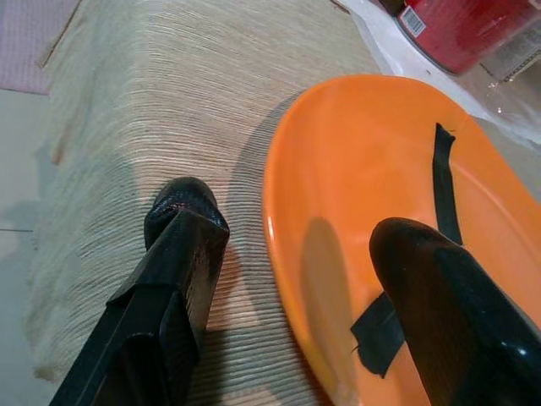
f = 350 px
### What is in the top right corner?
A red can

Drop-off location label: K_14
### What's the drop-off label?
The drop-off label is K_14.

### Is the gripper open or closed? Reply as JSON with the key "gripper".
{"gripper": "open"}

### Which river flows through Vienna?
The Danube flows through Vienna.

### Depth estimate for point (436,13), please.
325 millimeters

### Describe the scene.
Two black gripper fingers reach over an orange plate with strips of black tape on it. The plate rests on a beige ribbed cloth, with a red can and some clear plastic at the upper right. A pale tiled floor shows at the left.

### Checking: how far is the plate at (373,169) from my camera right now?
172 millimeters

